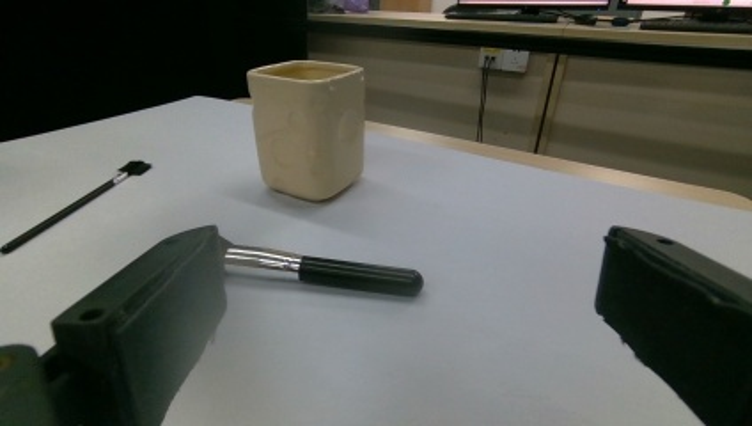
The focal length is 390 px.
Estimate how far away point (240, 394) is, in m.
0.190
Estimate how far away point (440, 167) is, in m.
0.424
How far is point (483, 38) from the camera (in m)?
1.046
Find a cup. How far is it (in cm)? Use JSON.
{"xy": [305, 93], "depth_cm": 29.9}
